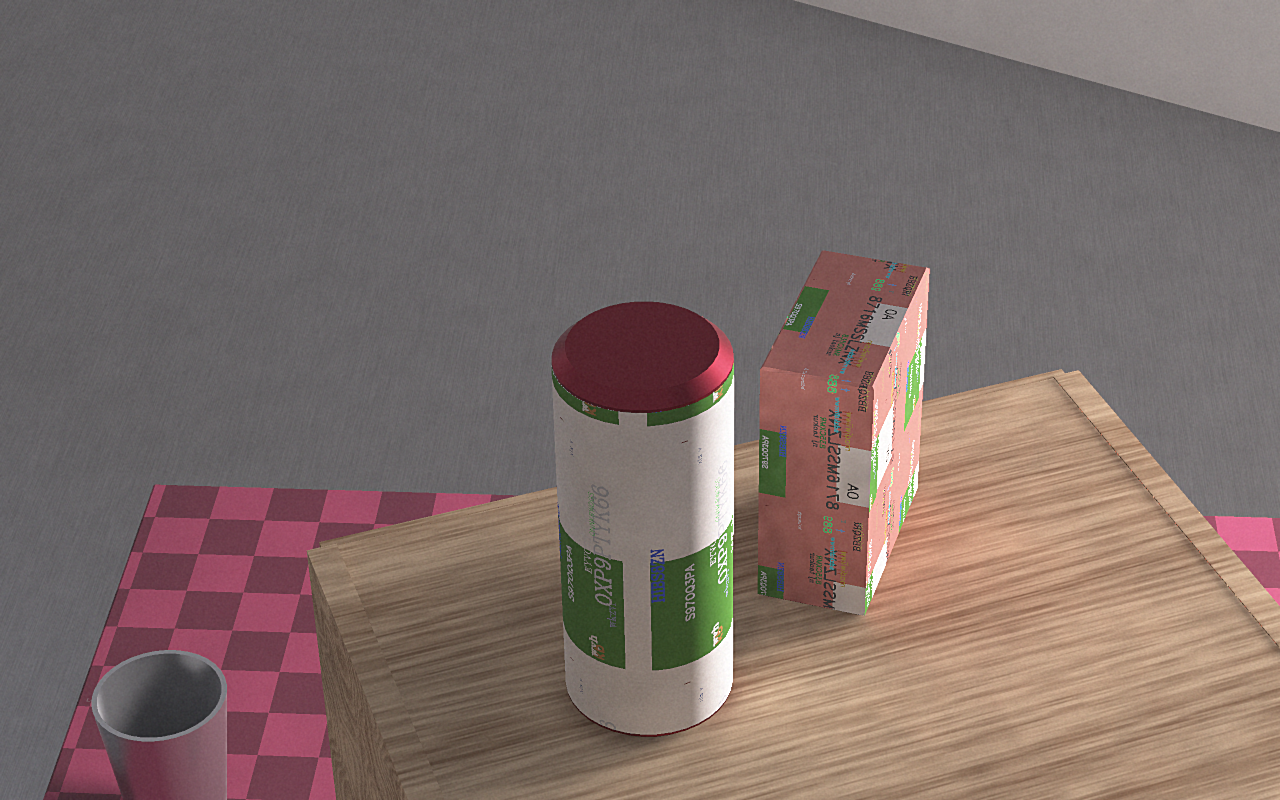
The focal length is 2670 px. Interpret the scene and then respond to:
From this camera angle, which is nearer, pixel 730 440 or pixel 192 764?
pixel 730 440

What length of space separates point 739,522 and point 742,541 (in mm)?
10

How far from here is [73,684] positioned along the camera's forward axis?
299.4 centimetres

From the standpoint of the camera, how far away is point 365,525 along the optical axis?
1787mm

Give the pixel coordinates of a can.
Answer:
(645, 515)

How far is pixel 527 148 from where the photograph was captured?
392.0cm

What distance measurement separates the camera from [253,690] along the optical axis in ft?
5.436

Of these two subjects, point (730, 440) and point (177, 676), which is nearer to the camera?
point (730, 440)

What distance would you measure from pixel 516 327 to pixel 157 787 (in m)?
2.078

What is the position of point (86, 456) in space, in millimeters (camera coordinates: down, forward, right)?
(71, 3335, -692)

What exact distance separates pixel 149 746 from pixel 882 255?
2.315 metres

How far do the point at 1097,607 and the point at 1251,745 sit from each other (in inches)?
3.01

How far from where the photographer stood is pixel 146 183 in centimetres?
385.9

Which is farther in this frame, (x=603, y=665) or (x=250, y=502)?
(x=250, y=502)

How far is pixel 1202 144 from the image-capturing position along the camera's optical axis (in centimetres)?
389.6

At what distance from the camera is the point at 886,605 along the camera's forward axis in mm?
882

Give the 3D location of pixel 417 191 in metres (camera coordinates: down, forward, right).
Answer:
(-0.299, 3.829, -0.319)

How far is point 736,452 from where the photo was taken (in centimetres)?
95.1
